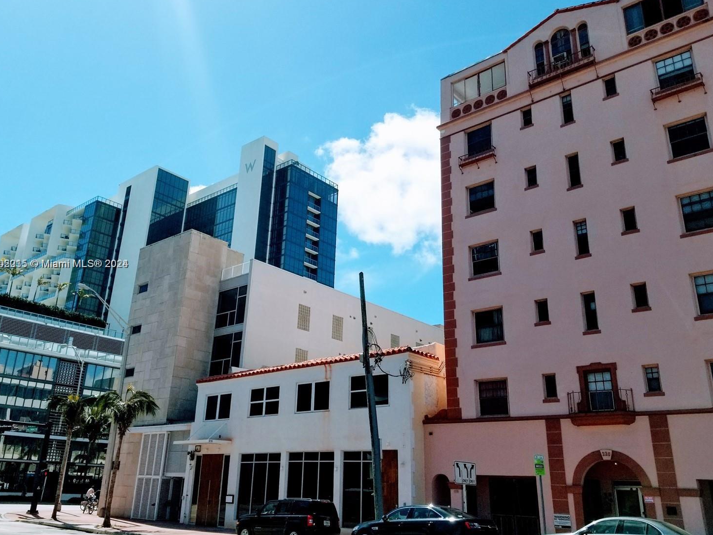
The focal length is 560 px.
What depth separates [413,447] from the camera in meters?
24.1

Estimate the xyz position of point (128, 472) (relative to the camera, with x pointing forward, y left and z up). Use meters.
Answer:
(37.35, 14.99, -13.44)

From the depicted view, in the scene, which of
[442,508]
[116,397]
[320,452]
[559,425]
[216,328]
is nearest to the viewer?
[442,508]

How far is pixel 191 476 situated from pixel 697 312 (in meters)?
27.3

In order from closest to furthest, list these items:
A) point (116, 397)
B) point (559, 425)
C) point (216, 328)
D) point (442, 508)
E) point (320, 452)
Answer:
point (442, 508) → point (559, 425) → point (320, 452) → point (116, 397) → point (216, 328)

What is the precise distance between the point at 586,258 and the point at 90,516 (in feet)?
114

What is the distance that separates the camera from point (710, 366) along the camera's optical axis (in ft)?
64.5

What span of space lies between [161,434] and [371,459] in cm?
1848

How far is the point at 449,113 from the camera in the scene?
30.9 meters

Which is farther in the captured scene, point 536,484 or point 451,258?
point 451,258

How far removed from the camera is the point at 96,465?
6997 centimetres

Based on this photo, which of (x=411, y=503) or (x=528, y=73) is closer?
(x=411, y=503)

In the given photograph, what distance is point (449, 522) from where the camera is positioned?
1662 centimetres

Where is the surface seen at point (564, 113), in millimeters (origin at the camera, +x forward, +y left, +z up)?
(26453, -9810, 7245)

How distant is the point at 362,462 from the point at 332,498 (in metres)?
2.39

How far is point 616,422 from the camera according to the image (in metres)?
20.3

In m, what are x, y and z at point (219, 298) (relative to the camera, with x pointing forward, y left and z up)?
(41.67, 10.11, -2.29)

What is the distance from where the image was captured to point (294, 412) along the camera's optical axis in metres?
29.2

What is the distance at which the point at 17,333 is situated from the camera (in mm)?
66660

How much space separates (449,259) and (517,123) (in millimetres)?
7496

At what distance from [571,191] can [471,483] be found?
44.6 feet

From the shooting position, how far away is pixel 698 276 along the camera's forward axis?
20.8 m

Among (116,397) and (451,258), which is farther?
(116,397)
